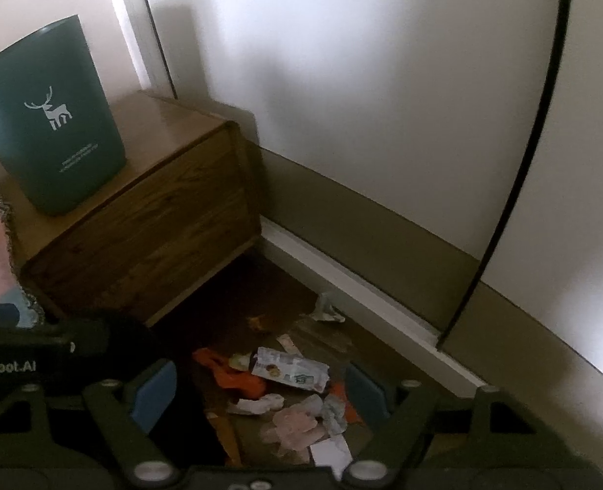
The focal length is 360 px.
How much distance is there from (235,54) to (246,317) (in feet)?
2.101

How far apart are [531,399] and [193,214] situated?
826 millimetres

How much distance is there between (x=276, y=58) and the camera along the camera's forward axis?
0.587 metres

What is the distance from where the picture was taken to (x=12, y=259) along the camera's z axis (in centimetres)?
51.6

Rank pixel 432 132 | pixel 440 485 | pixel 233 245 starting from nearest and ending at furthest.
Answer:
pixel 440 485, pixel 432 132, pixel 233 245

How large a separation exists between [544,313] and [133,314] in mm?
840

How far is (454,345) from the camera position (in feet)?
2.225

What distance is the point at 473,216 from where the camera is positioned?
509 mm

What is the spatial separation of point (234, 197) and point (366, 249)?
13.06 inches

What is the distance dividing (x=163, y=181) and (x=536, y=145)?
0.642 metres

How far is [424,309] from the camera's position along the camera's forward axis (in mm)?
736

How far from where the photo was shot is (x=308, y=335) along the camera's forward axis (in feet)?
2.896

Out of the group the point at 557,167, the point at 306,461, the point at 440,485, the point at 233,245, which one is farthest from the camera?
the point at 233,245

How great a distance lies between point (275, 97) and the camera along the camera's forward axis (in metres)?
0.659

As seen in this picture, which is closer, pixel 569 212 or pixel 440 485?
pixel 440 485

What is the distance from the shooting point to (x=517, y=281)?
1.555ft

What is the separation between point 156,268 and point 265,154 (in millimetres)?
360

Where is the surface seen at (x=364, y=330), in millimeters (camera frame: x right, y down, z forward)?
(159, 210, 874)

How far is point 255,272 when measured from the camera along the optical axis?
3.318ft

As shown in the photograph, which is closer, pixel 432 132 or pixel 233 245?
pixel 432 132

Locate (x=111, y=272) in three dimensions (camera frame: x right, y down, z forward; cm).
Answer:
(-39.5, 5.3, 68.0)

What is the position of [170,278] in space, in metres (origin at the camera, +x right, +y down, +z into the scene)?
(-0.311, 0.076, 0.819)

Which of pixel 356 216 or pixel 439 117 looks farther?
pixel 356 216
